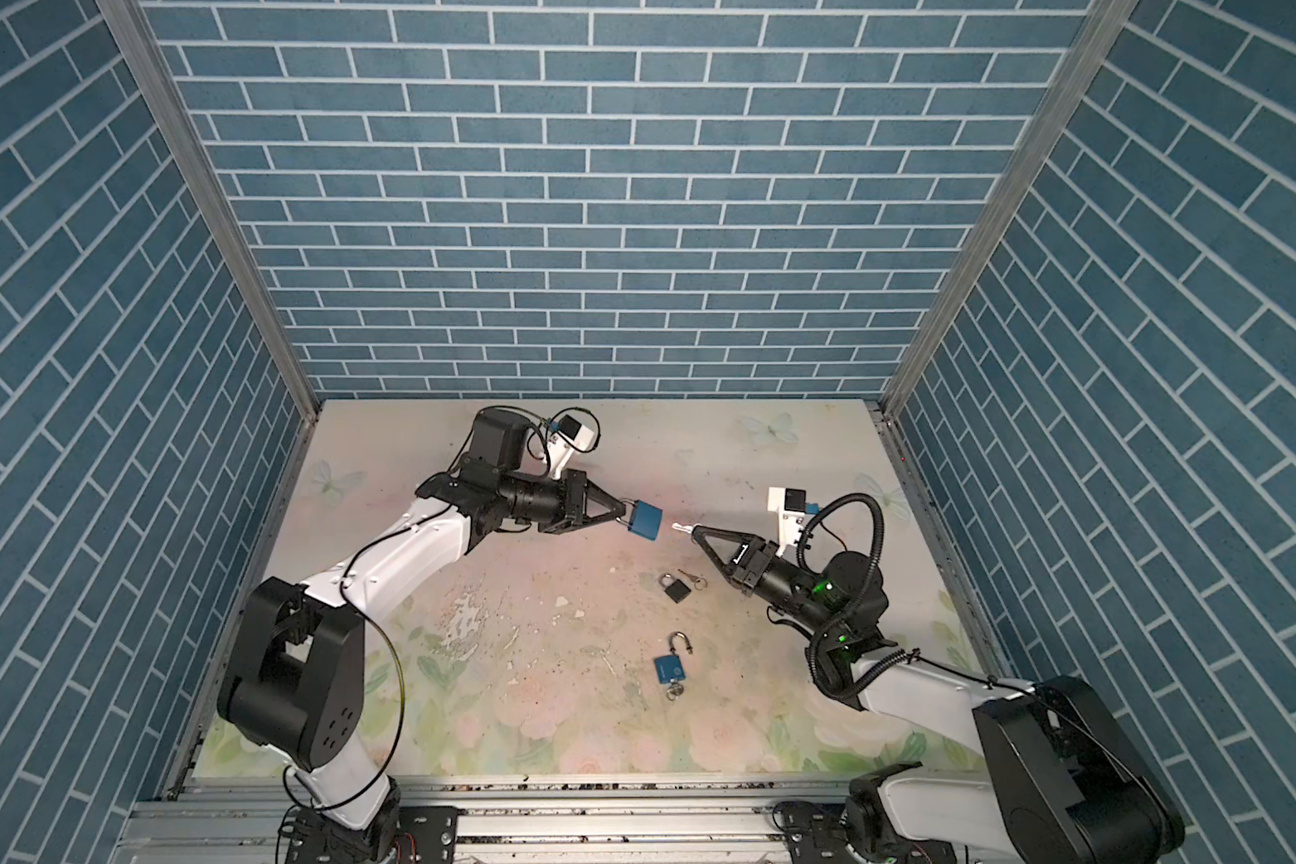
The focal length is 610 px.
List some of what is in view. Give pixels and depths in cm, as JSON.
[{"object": "blue padlock near with key", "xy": [669, 668], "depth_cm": 88.3}, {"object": "black padlock with keys", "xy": [677, 589], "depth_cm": 97.8}, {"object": "aluminium base rail", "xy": [543, 863], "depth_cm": 74.6}]
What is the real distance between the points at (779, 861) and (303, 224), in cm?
112.0
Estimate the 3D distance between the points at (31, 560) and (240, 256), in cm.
55.8
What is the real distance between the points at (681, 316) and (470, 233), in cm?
39.2
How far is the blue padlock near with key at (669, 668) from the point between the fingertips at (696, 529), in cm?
22.8
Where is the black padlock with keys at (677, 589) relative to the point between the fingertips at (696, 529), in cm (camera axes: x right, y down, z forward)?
0.5, 11.6, 17.9
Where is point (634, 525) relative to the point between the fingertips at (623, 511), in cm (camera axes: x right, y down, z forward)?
1.5, 1.9, 0.0
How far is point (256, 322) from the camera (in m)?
1.080
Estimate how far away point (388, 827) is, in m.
0.664
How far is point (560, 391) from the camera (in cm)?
125.2
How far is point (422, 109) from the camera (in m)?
0.839
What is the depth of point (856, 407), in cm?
124.9
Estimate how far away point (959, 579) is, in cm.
105.5
